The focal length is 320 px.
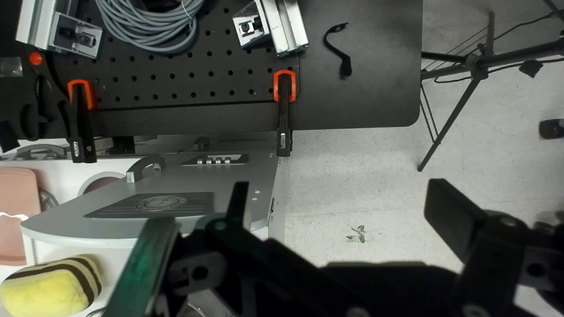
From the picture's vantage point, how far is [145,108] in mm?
435

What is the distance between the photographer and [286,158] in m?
1.120

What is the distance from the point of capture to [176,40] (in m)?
0.406

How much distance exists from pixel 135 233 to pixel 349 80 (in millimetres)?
296

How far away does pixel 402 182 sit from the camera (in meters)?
1.120

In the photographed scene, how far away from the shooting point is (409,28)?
392mm

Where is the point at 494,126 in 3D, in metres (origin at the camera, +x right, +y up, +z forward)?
(0.711, 0.108, 1.081)

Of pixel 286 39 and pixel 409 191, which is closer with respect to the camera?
pixel 286 39

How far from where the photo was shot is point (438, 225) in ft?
0.454

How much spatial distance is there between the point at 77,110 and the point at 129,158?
1.048 ft

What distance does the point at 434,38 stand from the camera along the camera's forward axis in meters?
1.042

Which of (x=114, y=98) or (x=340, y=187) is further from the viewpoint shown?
(x=340, y=187)

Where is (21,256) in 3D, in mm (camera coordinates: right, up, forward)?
(-585, -221, 729)

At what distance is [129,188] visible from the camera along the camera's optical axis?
445 millimetres

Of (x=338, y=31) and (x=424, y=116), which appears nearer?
(x=338, y=31)

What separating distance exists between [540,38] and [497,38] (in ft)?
0.446

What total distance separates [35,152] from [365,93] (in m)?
0.794

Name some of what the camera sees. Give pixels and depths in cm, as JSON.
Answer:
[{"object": "black bench", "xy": [361, 101], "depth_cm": 41.0}, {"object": "yellow toy", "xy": [50, 286], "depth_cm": 28.8}]
